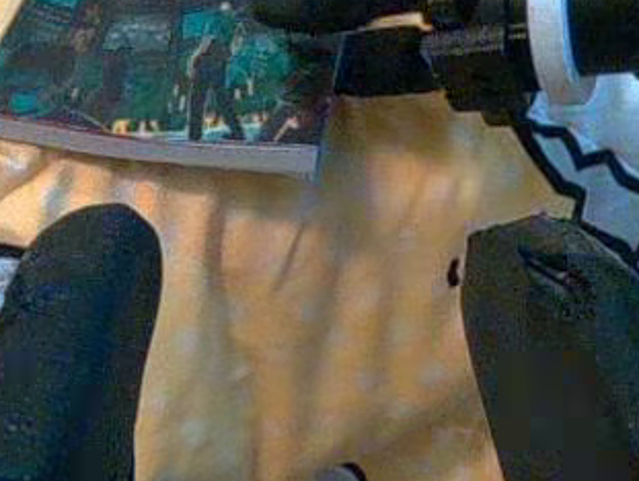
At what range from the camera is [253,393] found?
34.4cm

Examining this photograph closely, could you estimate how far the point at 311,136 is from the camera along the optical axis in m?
0.305

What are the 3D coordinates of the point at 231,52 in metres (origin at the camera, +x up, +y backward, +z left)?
(0.074, -0.324, 0.035)

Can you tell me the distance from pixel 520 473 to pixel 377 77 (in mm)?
250

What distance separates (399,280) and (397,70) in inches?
3.37

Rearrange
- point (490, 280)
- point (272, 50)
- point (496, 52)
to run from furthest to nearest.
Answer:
point (272, 50)
point (496, 52)
point (490, 280)

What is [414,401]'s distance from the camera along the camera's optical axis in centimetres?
38.2

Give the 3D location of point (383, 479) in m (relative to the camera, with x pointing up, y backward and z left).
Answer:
(-0.133, -0.481, -0.035)

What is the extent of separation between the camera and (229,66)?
0.321 metres

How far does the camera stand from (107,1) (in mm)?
335

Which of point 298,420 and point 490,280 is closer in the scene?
point 490,280

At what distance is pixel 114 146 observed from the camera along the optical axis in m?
0.306

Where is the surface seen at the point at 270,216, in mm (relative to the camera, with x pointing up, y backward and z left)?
(9, -323, 19)

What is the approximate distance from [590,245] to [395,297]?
26.3 cm

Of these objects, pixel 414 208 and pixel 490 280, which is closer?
pixel 490 280

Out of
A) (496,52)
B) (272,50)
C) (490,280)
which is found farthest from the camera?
(272,50)

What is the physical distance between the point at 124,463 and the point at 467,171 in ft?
0.920

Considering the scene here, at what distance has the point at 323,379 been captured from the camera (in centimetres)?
35.7

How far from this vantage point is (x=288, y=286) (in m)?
0.332

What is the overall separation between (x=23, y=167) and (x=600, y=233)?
24.7 cm

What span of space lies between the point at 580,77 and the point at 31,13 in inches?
8.31

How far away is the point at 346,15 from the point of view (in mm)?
298
